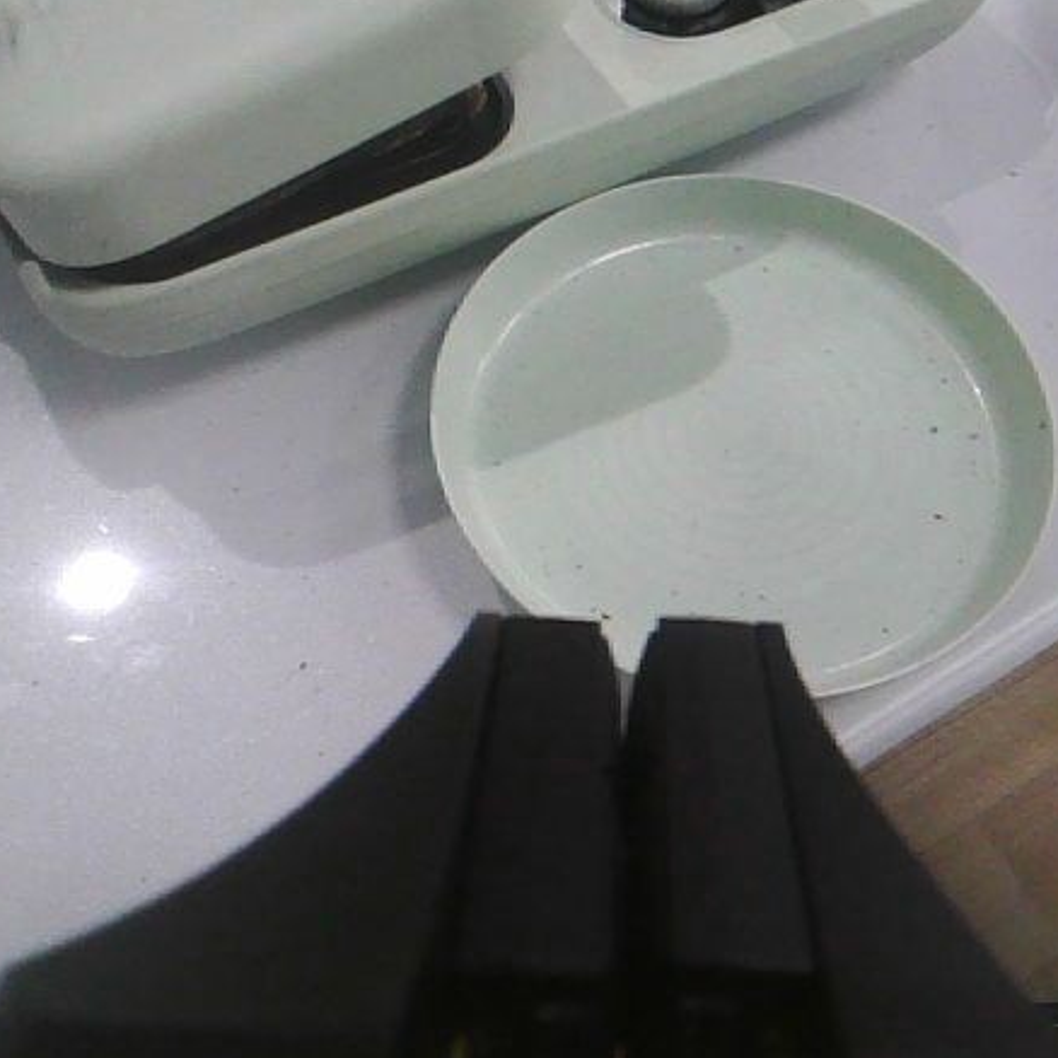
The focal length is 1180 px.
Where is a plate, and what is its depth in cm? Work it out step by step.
Position in the image: (728, 397)
Endpoints: (432, 394), (1054, 466)
Size in pixels = sqrt((1054 - 432)^2 + (466 - 394)^2) = 626 px
True size ≈ 18.3 cm
Distance = focal length * true size / size in pixels = 1180 * 18.3 / 626 = 34.5 cm
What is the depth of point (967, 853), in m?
1.066
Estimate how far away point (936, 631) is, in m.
0.328
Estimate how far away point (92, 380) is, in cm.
36.6
